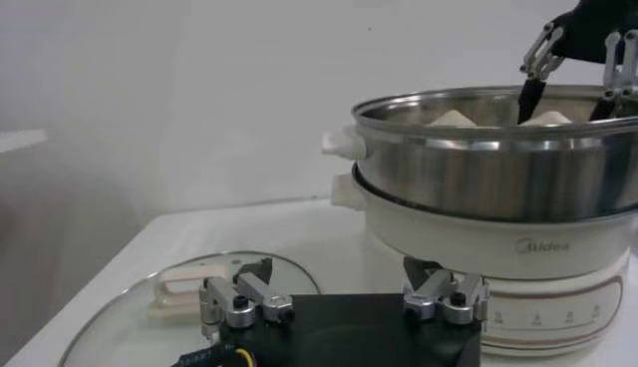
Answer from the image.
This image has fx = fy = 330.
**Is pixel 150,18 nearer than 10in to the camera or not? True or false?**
False.

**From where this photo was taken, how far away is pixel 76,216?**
27.4in.

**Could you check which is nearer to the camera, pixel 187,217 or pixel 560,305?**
Pixel 560,305.

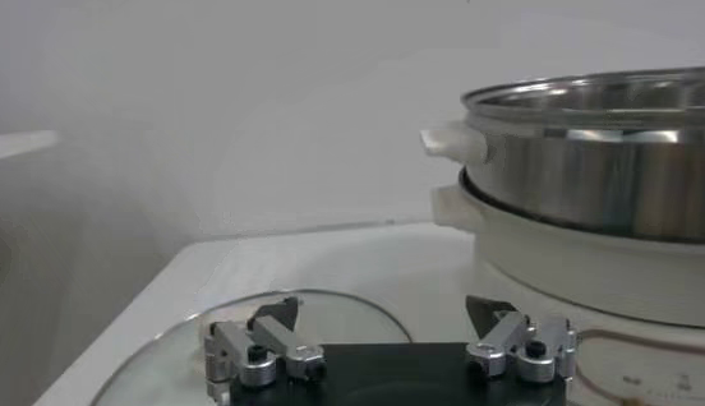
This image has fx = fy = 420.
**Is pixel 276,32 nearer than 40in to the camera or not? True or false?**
True.

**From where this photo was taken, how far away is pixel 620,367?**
10.5in.

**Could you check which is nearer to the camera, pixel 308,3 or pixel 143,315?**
Pixel 143,315.

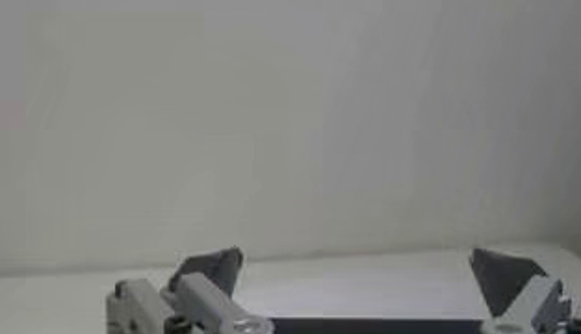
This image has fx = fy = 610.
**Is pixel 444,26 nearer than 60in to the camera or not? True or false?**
True.

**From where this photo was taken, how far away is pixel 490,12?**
26.0in.

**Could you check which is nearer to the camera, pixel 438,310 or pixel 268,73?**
Pixel 438,310.

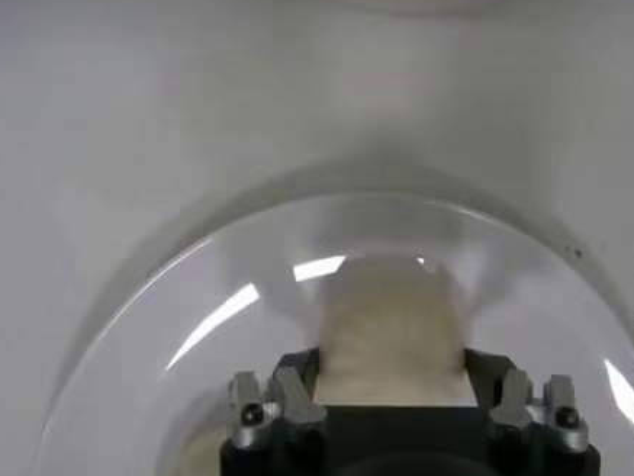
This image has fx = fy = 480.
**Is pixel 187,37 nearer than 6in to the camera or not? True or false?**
False.

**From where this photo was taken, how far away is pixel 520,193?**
10.1in.

